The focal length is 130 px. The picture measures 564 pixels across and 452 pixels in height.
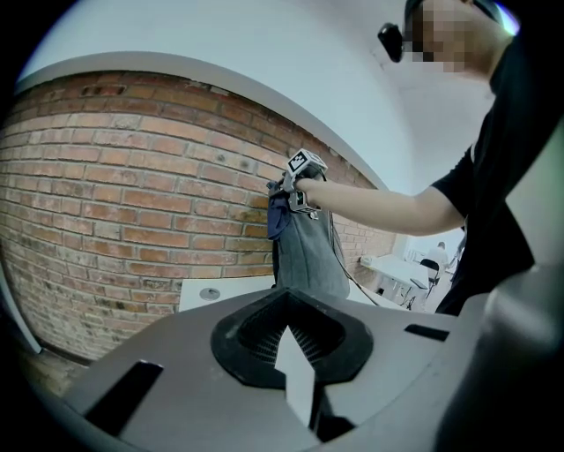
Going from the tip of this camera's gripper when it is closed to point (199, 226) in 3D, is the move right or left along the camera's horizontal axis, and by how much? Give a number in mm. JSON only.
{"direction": "left", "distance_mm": 286}

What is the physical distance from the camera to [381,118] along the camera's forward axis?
665 mm

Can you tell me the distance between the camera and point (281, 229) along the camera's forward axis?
0.397 m

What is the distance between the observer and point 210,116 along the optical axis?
33.3 cm

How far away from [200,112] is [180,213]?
0.336 metres

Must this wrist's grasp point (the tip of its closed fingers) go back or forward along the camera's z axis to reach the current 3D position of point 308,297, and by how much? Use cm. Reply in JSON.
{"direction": "back", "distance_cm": 2.0}

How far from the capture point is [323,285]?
35.3 cm

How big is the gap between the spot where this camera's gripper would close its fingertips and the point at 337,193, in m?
0.236

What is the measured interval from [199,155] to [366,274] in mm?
1680

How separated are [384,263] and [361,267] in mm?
292

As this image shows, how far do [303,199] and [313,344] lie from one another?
0.293 m

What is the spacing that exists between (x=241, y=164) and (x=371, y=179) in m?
0.853

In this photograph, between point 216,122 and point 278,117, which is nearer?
point 216,122

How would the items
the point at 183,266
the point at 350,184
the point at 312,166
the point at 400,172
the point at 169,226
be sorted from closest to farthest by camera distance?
the point at 312,166 → the point at 169,226 → the point at 183,266 → the point at 350,184 → the point at 400,172

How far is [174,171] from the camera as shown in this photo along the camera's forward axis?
321mm

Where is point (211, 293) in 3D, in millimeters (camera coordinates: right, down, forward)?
(-231, 224, 368)

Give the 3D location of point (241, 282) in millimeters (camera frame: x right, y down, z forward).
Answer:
(-166, 226, 478)

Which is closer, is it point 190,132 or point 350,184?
point 190,132

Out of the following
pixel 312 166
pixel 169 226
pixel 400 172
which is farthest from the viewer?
pixel 400 172

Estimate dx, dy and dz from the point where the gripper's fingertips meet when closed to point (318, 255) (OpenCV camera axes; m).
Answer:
(0.095, 0.041, 0.272)

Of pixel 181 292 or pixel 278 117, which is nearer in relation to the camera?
pixel 181 292

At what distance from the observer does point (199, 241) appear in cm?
40.3

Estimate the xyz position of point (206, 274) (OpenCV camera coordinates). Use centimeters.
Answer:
(-28.3, 18.5, 43.1)

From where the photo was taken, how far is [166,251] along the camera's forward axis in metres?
0.347

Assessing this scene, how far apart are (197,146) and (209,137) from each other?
0.162 ft

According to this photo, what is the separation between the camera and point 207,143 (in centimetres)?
35.5

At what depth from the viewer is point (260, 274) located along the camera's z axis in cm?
55.4
